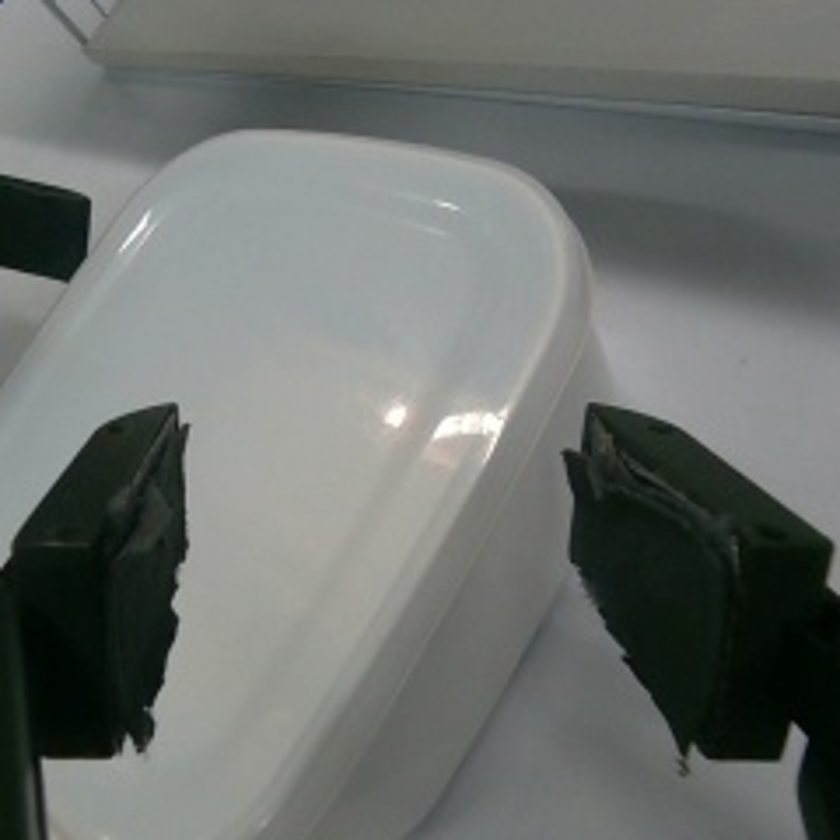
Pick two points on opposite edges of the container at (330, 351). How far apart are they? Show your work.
Physical size ≈ 12.2 cm
Edge pixels: (36, 340), (520, 654)
Size in the image = √((520 - 36)² + (654 - 340)²) = 577 px
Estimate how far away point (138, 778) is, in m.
0.109
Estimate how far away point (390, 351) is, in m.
0.118
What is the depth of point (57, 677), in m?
0.070
